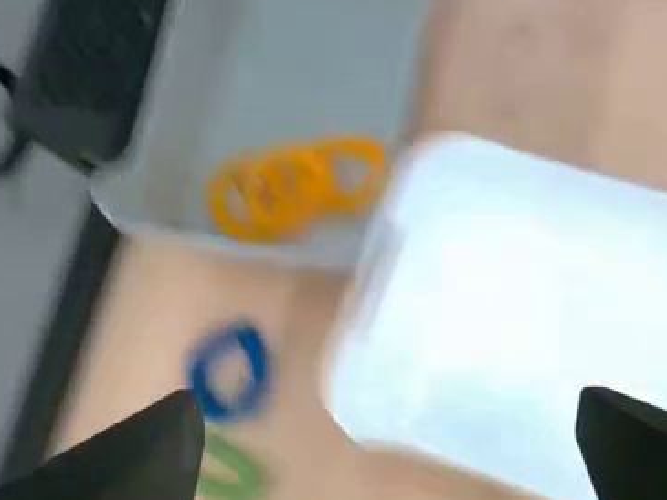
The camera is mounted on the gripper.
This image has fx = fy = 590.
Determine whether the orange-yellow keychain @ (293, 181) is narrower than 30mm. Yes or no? no
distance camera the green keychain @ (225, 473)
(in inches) roughly 12.5in
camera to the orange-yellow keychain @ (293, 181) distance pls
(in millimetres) roughly 335mm
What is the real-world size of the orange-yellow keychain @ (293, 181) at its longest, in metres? roughly 0.104m
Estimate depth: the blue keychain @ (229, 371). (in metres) roughly 0.327m
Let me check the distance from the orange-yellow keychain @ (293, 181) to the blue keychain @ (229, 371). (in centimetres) roughly 11.2cm
